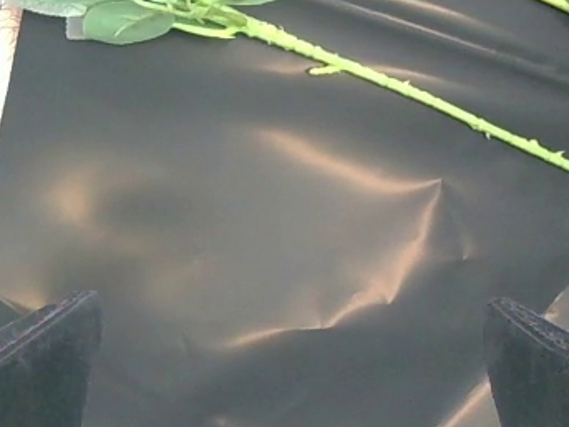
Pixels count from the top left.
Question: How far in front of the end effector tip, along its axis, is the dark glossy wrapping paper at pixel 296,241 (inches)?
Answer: ~4.6 inches

